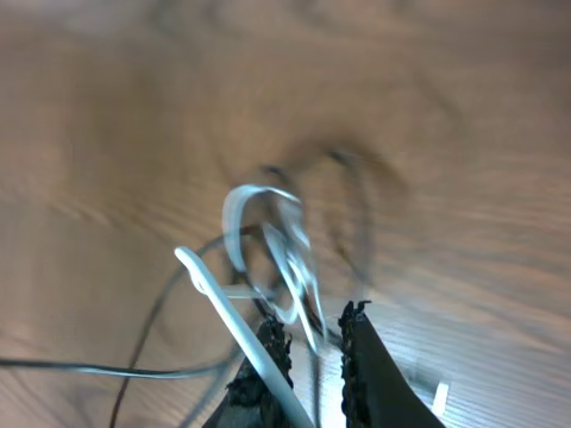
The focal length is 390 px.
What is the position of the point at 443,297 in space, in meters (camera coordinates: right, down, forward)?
(0.117, 0.062, 0.281)

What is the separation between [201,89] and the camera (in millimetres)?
409

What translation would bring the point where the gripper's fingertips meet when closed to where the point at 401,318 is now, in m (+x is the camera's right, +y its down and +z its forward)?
(0.086, 0.046, 0.200)

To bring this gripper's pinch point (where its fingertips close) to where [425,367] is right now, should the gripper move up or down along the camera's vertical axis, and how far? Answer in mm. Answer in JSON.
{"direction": "down", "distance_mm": 81}

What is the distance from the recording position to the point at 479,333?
0.27 meters

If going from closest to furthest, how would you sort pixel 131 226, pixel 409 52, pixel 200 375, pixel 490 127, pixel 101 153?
pixel 490 127 → pixel 409 52 → pixel 200 375 → pixel 131 226 → pixel 101 153

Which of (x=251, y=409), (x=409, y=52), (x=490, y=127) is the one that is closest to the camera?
(x=251, y=409)

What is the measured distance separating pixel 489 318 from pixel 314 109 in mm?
218

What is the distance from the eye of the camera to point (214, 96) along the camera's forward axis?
40.0cm

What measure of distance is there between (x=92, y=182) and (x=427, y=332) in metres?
0.42

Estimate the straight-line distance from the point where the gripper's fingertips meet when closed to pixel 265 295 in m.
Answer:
0.27

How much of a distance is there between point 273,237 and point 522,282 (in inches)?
7.97

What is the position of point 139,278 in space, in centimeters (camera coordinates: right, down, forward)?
(-16.2, 7.2, 43.8)

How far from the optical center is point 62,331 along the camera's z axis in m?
0.50

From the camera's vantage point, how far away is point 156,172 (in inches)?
17.12

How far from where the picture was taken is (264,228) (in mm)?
362

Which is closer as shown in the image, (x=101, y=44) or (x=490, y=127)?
(x=490, y=127)

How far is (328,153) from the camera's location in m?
0.33

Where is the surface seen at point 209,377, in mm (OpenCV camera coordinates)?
(-74, 161, 382)

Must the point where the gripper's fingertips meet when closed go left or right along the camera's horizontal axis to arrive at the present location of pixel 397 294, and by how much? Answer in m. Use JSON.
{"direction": "right", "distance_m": 0.084}

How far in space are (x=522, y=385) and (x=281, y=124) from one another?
0.917 ft

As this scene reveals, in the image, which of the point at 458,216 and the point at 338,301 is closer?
the point at 458,216

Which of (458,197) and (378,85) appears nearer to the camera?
(458,197)

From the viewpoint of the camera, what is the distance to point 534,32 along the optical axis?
0.854 ft

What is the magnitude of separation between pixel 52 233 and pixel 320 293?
1.289 ft

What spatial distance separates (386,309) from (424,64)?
0.20 metres

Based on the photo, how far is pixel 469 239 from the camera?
27.4 cm
